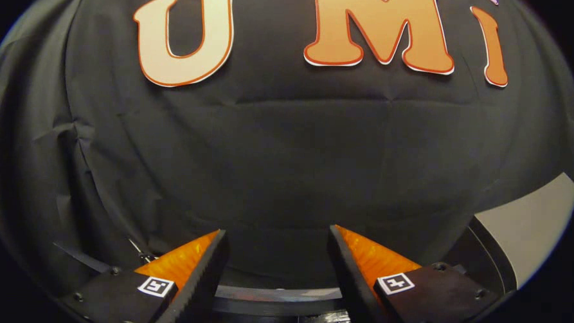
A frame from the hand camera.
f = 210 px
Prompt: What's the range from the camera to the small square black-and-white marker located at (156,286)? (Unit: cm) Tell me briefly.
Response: The small square black-and-white marker located at (156,286) sits about 6.4 centimeters away.

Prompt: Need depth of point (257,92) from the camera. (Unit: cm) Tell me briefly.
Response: Estimated at 39.1 centimeters.

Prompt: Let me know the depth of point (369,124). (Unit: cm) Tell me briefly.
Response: I'd estimate 39.9 centimeters.

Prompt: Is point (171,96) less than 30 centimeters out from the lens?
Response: no

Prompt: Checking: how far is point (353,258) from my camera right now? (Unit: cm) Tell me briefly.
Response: Estimated at 10.7 centimeters.

